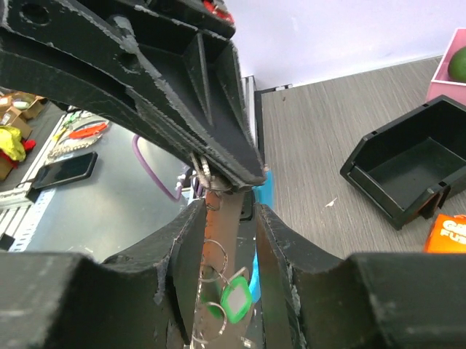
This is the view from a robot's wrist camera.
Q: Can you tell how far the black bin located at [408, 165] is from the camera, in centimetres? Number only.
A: 44.0
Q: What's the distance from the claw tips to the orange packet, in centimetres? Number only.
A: 32.9
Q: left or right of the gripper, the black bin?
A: right
